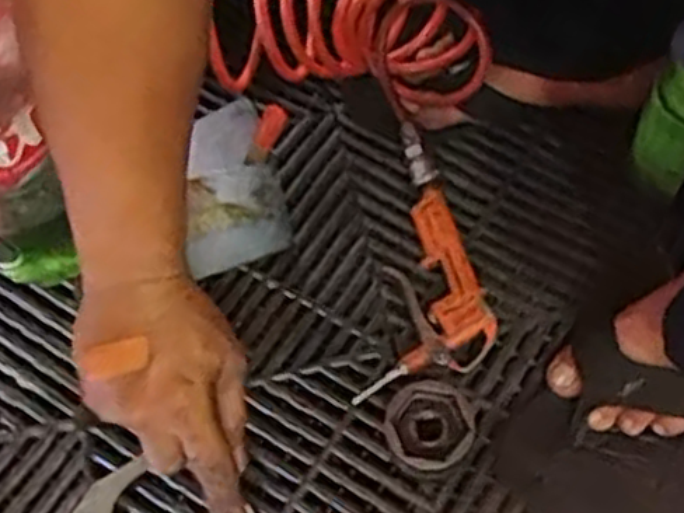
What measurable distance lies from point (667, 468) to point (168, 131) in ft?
1.177

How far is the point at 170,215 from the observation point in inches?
19.06

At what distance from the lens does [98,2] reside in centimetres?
39.5

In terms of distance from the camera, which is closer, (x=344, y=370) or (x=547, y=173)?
(x=344, y=370)

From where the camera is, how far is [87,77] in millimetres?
418

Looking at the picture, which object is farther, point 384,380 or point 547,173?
point 547,173

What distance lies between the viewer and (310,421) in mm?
615

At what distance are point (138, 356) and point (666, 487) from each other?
0.322m

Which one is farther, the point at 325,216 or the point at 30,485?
the point at 325,216

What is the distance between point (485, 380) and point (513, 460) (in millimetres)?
66

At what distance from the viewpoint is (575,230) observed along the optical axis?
0.673m

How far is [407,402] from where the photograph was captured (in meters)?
0.571

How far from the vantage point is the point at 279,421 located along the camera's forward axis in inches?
24.30

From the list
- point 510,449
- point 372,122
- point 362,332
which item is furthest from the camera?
point 372,122

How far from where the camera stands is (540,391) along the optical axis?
1.999 ft

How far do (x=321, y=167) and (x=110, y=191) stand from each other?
10.39 inches

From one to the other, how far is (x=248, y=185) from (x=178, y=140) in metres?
0.124

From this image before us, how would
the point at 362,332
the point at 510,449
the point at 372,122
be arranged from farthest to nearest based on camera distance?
1. the point at 372,122
2. the point at 362,332
3. the point at 510,449

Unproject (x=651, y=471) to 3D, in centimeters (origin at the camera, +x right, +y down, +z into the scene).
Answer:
(18.9, 13.1, 57.5)

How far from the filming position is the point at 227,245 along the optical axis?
63.4 centimetres

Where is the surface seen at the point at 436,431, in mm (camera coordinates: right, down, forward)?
(57, 104, 571)

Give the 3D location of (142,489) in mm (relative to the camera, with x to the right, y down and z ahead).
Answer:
(-122, 143, 596)

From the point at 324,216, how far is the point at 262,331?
0.097 meters
